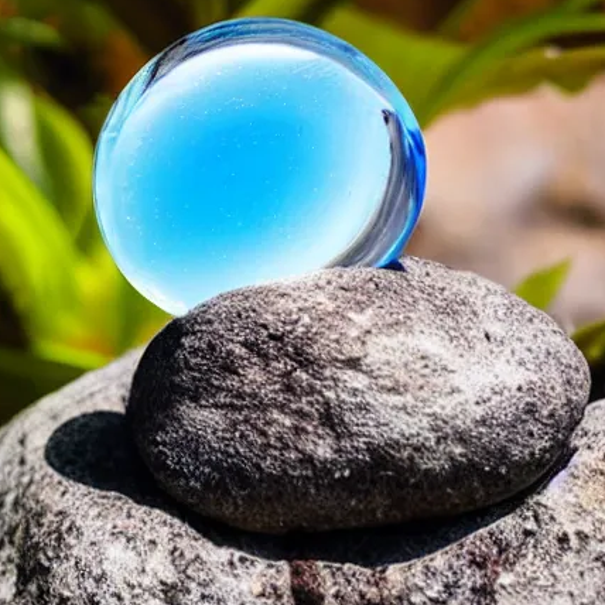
(1) The smooth gray stone at (x=358, y=399) — depth? No need to be exact.
Solution: approx. 34 cm
(2) At what distance from the camera does the blue glass sphere at (x=256, y=163) appear? No need to be exact.
Solution: approx. 35 cm
(3) What's the as-the-crow-flies distance from the blue glass sphere at (x=256, y=163) to the smooth gray stone at (x=358, y=399)? No need to be exact.
Solution: approx. 6 cm
